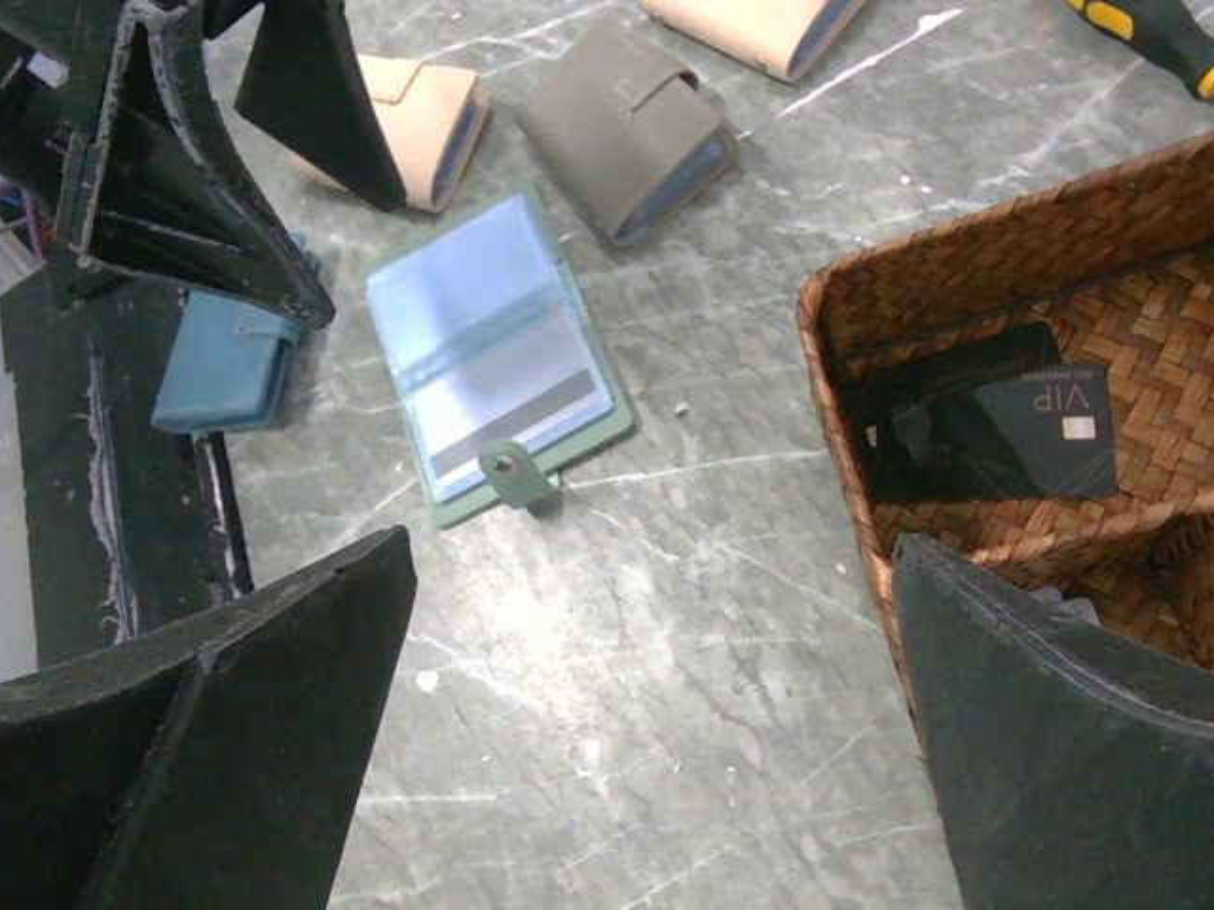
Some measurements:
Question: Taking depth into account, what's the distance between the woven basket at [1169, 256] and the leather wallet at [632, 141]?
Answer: 238mm

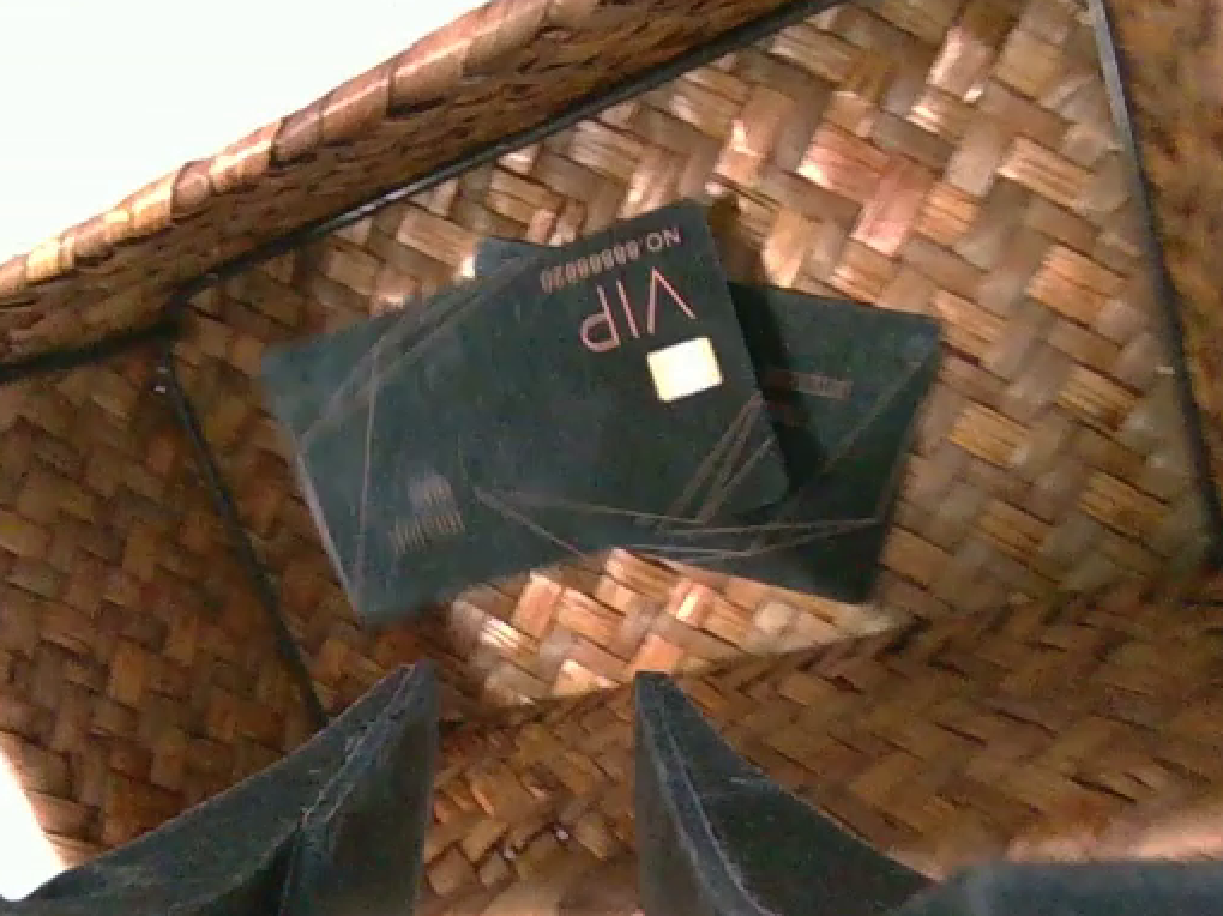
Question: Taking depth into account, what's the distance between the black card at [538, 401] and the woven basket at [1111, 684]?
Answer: 104mm

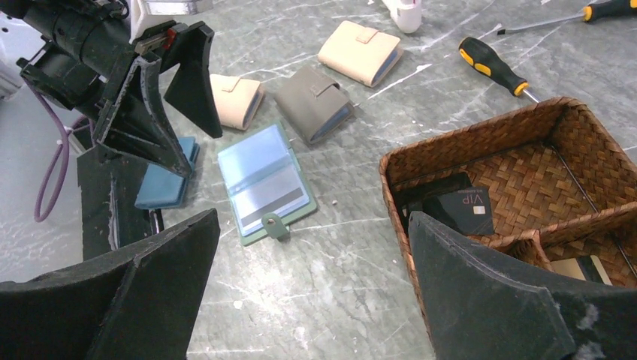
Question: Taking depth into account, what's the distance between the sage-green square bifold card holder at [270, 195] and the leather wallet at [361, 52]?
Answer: 240mm

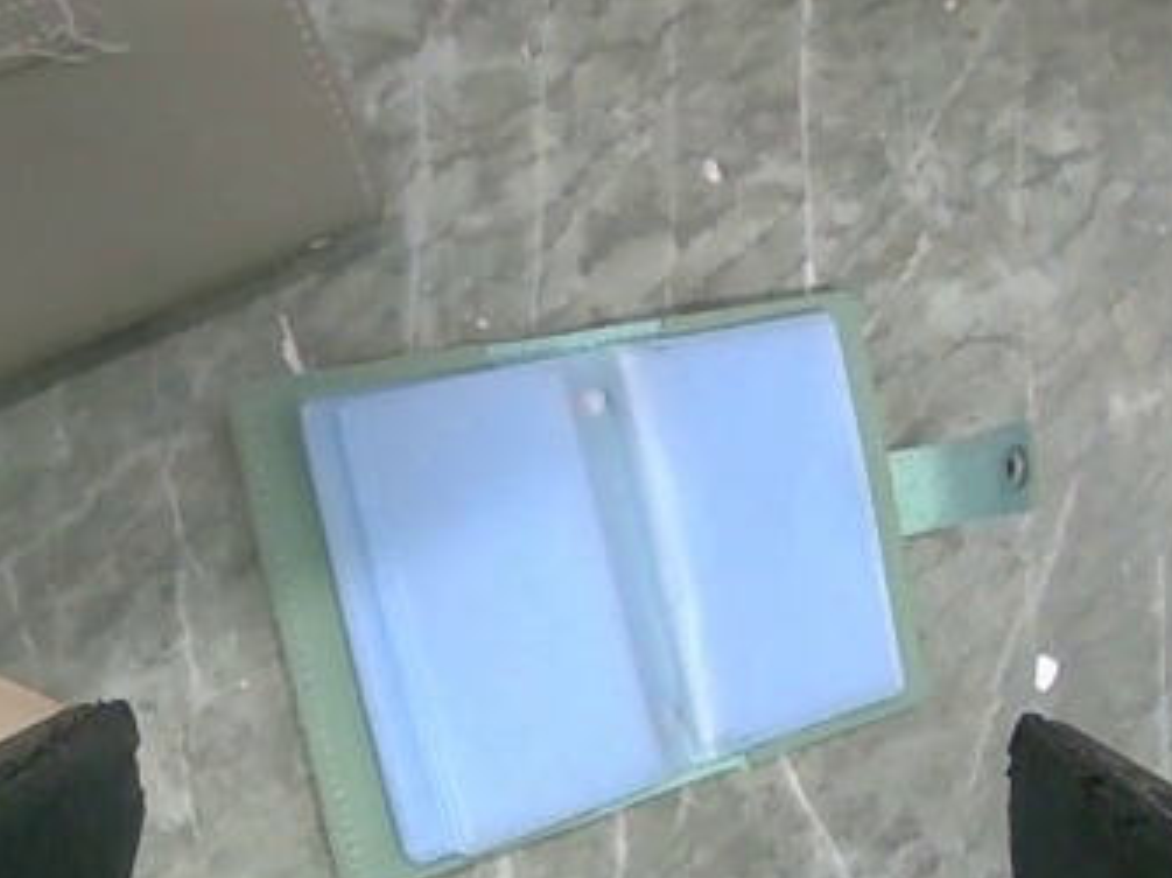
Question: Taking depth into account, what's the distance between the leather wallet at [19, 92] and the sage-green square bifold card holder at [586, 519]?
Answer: 137mm

